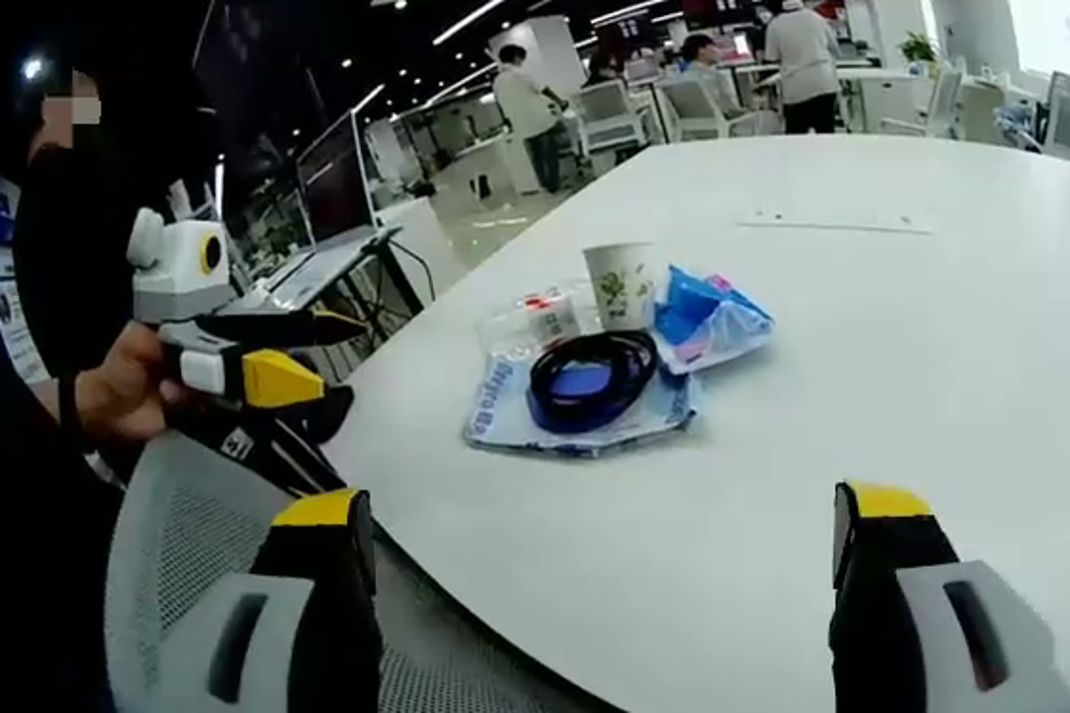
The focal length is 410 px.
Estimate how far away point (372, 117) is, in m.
4.96
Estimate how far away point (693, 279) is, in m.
0.36
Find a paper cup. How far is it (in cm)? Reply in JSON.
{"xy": [622, 271], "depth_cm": 36.0}
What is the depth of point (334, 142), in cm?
59.5
